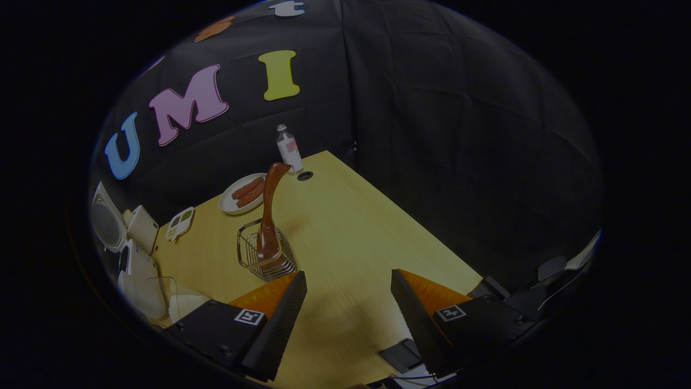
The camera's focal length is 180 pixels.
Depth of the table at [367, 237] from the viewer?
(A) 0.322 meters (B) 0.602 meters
A
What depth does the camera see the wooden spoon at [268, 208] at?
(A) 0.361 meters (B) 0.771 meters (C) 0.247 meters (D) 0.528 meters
C
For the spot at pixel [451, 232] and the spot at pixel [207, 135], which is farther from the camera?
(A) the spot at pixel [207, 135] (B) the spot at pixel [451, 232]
B
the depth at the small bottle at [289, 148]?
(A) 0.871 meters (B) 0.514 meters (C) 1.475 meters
B
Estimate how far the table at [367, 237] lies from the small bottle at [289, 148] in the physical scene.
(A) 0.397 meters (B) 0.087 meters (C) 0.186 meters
A
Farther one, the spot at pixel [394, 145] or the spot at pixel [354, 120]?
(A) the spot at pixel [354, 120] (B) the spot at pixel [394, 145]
A
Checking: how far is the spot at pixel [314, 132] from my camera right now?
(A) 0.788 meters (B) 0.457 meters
A
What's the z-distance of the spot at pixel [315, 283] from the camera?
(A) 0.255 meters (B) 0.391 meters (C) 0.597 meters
A
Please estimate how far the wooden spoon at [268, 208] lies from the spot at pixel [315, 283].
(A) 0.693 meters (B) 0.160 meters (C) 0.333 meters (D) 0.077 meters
B
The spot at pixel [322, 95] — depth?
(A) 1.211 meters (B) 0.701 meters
B
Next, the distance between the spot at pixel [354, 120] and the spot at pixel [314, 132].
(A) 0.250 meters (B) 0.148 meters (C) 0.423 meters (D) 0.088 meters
A
